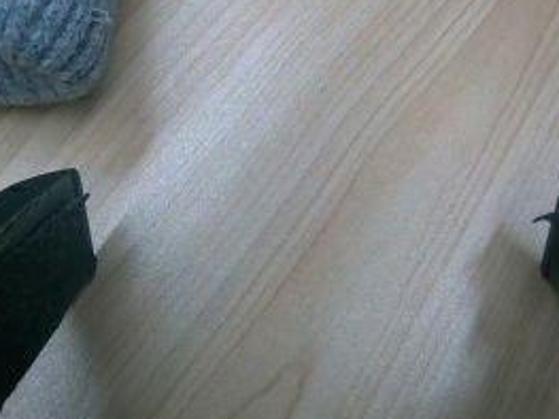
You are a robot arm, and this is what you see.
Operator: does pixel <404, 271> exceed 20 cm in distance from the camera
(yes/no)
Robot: No
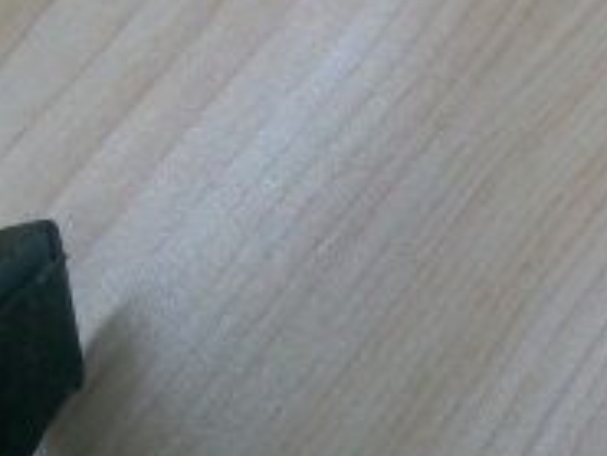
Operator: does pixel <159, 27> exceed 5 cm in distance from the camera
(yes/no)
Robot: Yes
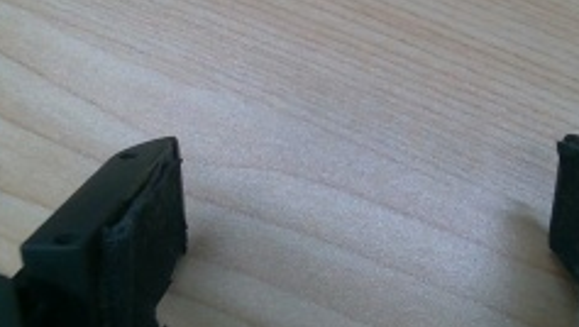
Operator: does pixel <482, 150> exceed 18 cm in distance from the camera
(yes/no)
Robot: No
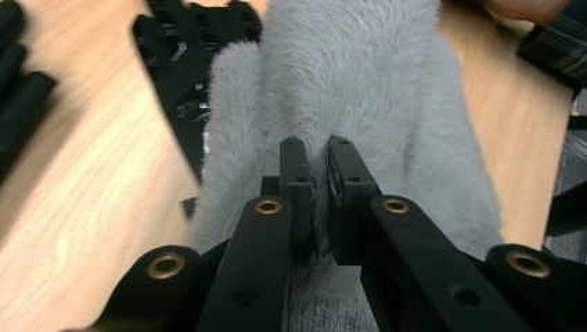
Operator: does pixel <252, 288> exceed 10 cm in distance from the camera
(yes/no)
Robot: No
